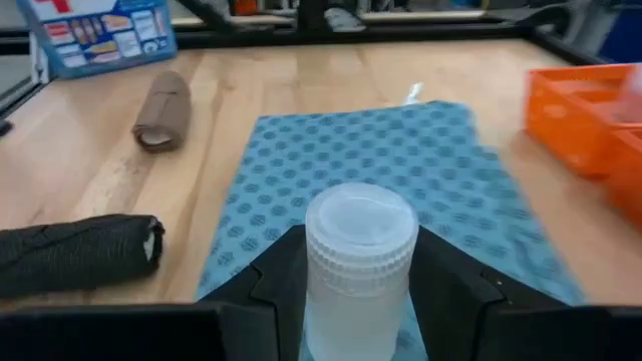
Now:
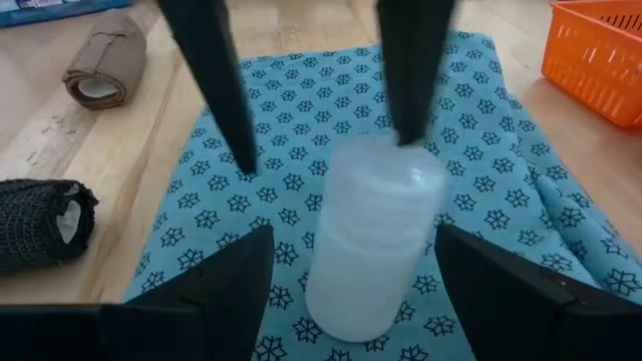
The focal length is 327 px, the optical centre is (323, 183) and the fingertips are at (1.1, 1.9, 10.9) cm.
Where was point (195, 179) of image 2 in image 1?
[240, 217]
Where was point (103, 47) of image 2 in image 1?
[162, 104]
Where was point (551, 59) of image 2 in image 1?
[528, 114]
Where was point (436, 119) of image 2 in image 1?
[425, 171]
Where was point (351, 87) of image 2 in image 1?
[359, 143]
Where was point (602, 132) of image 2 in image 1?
[567, 179]
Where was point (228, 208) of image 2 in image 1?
[265, 238]
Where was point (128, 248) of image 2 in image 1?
[189, 268]
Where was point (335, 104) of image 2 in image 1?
[346, 156]
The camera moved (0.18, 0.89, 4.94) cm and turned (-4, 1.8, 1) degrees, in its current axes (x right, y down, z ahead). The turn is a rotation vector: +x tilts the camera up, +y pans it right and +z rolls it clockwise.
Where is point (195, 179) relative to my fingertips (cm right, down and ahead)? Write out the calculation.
Same point in image 1: (240, 217)
Lens distortion: small
Corrected for the turn = (240, 217) rotated by (4, -1.8, -1) degrees = (230, 196)
Disparity in x = 230 - 195 = 35 px
Pixels from centre = 230 - 323 = -93 px
Depth = (focal length · move right - pixels from centre · move ahead) / disparity = (327 · 0.18 - (-93) · 4.94) / 35 = (58.86 - (-459.42)) / 35 = 518.28 / 35 = 14.8 cm
Right of the camera = (x - centre x) · depth / focal length = (195 - 323) · 14.8 / 327 = -5.8 cm
Down from the camera = (y - centre y) · depth / focal length = (179 - 183) · 14.8 / 327 = -0.2 cm
Offset = (right, down, depth) - fingertips = (-5.8, -0.2, 14.8) - (1.1, 1.9, 10.9) = (-6.9, -2.1, 3.9) cm
If I closed now, would that point be between the fingertips? no
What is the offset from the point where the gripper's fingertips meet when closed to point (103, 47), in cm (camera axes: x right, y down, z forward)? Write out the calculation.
Same point in image 1: (162, 104)
Lens distortion: small
Corrected for the turn = (162, 104) rotated by (4, -1.8, -1) degrees = (144, 81)
Disparity in x = 144 - 103 = 41 px
Pixels from centre = 144 - 323 = -179 px
Depth = (focal length · move right - pixels from centre · move ahead) / disparity = (327 · 0.18 - (-179) · 4.94) / 41 = (58.86 - (-884.26)) / 41 = 943.12 / 41 = 23.0 cm
Right of the camera ≈ -15.7 cm
Down from the camera ≈ -9.7 cm
Offset = (right, down, depth) - fingertips = (-15.7, -9.7, 23.0) - (1.1, 1.9, 10.9) = (-16.8, -11.6, 12.1) cm
If I closed now, would that point be between the fingertips? no
